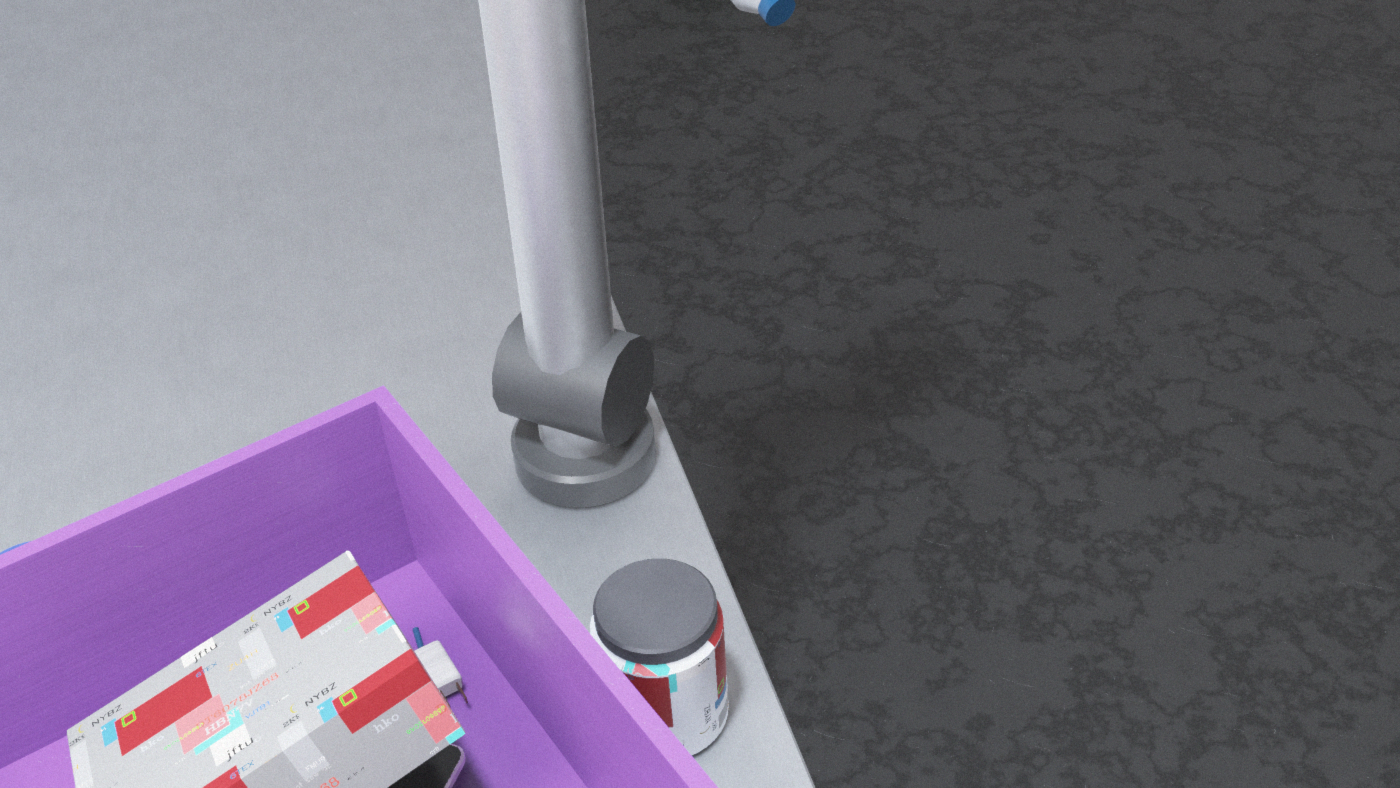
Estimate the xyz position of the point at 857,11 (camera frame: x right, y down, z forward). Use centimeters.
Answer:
(39.1, -95.0, 359.5)

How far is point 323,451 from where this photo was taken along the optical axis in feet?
3.36

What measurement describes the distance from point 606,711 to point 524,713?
0.612 feet

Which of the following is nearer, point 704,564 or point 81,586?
point 81,586

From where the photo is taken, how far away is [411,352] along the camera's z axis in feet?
4.39

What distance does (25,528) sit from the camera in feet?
3.90

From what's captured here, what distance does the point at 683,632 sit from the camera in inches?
36.31

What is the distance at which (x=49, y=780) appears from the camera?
99.9 cm

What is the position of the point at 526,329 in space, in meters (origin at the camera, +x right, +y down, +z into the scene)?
(-0.133, -0.049, 1.106)

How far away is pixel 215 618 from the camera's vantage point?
3.443ft

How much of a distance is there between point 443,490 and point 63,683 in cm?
30.3

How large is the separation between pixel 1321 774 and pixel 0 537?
1613 mm

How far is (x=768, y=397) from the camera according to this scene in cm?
252.3

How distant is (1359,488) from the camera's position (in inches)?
90.19

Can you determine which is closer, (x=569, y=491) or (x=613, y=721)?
(x=613, y=721)

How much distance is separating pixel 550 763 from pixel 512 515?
0.805 feet

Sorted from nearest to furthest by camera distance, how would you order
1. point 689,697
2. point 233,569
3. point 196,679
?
point 196,679 < point 689,697 < point 233,569

